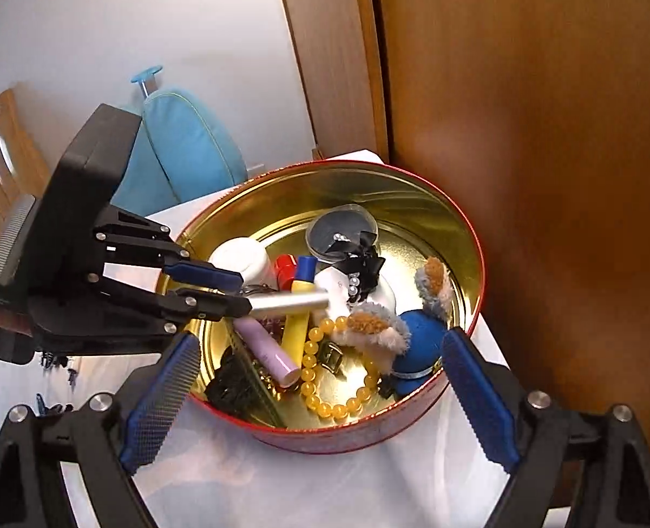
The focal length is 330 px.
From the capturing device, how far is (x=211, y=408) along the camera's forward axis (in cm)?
18.1

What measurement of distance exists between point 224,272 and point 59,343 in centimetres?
13.2

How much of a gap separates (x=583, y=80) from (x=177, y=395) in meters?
0.242

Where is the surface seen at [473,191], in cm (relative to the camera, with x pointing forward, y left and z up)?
(30.2, -14.8, 7.1)

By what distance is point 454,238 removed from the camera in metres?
0.273

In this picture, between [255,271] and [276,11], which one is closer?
[255,271]

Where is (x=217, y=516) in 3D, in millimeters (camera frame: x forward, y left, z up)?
(197, 84, -202)

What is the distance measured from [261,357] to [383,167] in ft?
0.670

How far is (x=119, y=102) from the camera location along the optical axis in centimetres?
89.6

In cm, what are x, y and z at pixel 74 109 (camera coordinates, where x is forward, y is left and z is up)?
(84.2, 90.3, 53.8)

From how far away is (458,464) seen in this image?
7.79 inches

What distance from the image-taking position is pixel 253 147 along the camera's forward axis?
1.184 m

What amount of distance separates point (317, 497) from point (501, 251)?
26.4 cm

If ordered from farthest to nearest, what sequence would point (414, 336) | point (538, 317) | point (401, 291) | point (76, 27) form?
point (76, 27) > point (401, 291) > point (538, 317) > point (414, 336)

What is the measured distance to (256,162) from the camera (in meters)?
1.231

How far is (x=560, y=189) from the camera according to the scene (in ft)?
0.583

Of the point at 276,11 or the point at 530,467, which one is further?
the point at 276,11

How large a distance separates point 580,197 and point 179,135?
0.838 meters

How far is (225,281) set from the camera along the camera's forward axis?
0.774 feet

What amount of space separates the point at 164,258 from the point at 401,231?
234 millimetres

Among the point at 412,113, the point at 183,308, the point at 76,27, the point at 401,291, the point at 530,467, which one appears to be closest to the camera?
the point at 530,467

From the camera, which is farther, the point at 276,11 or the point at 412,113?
the point at 276,11

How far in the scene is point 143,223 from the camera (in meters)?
0.220
